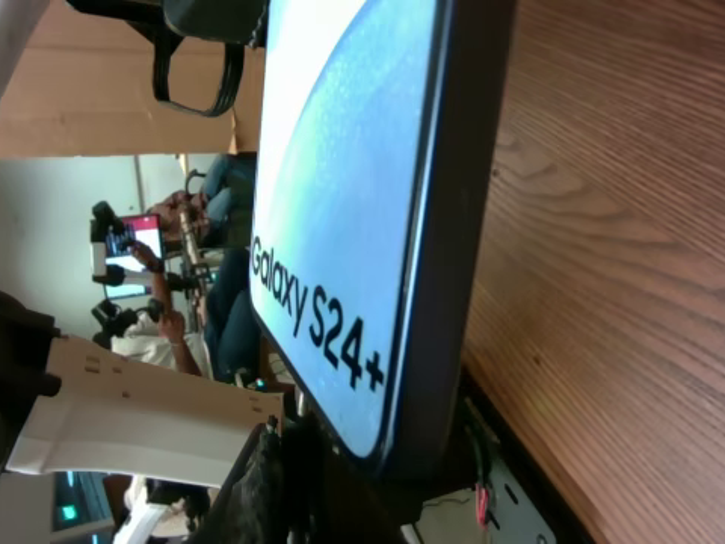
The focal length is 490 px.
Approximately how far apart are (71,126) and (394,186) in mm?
740

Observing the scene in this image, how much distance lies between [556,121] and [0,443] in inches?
14.48

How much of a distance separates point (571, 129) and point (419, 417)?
318mm

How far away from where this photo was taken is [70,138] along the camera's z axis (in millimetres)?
643

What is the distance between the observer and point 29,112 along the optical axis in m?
0.603

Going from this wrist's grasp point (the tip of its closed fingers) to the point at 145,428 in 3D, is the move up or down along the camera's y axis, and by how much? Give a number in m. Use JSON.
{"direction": "down", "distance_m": 0.054}

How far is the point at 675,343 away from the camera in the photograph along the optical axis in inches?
11.04

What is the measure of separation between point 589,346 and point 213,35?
297mm

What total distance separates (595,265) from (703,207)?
0.070 metres

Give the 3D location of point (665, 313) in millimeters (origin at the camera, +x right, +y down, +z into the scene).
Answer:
(163, 23, 284)

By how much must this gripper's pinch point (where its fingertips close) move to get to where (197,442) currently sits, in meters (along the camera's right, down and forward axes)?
(-0.089, 0.067, 0.189)

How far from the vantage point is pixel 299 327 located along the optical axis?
76mm

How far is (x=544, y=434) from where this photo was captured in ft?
1.238

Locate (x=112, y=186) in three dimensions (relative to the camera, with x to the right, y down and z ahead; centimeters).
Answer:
(-196.3, -67.1, 364.8)

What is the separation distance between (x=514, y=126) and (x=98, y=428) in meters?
0.337

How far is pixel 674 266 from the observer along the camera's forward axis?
10.88 inches

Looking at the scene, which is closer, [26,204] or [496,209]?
[496,209]

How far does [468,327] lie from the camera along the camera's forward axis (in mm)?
446

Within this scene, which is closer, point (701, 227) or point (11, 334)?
point (11, 334)

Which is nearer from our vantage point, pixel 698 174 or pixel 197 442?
pixel 698 174

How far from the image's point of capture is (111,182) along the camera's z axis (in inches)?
142.89

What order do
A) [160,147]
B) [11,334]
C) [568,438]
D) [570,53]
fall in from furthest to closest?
[160,147] → [568,438] → [570,53] → [11,334]

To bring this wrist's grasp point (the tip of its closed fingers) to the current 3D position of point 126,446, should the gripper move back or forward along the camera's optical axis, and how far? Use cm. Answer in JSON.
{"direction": "forward", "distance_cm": 16.9}

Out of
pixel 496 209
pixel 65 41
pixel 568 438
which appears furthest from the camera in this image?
pixel 65 41

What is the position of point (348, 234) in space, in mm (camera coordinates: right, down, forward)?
(-2, -5, 61)

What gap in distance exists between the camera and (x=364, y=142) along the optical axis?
2.29 inches

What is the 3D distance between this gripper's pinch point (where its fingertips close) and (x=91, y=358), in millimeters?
229
